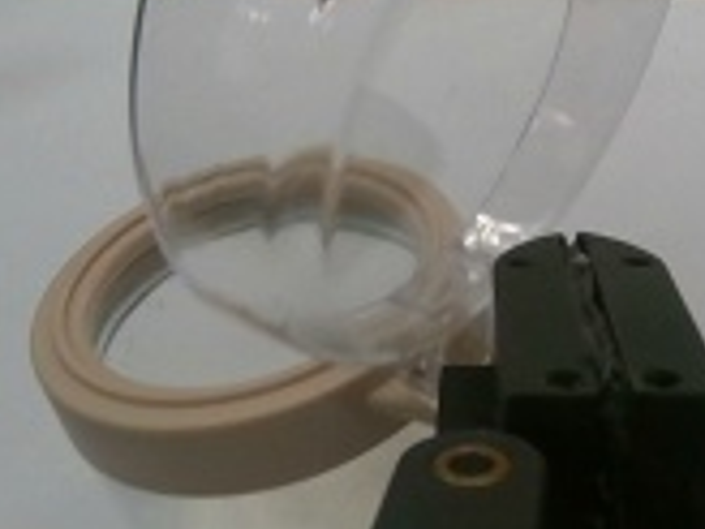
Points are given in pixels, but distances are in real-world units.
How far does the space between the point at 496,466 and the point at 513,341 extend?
0.02 m

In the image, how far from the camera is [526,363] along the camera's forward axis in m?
0.09

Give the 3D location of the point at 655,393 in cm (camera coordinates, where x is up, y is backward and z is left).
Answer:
(-1.2, -8.0, -2.7)

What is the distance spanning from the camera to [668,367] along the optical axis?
8.5 centimetres

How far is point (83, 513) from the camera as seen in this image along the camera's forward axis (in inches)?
10.68

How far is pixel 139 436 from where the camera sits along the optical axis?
0.15 meters

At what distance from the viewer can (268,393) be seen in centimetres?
15.2

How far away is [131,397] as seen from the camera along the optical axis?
0.16 meters

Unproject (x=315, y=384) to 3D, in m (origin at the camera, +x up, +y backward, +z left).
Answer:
(-0.019, -0.148, 0.005)

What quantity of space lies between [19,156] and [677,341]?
417 millimetres

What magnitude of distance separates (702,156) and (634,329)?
0.903 feet

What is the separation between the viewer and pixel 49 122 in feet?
1.59

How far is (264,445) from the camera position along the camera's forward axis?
0.15 m

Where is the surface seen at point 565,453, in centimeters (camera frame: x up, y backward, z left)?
(-1.7, -8.3, -1.9)

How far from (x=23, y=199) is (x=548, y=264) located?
1.146ft

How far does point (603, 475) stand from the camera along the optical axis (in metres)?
0.08
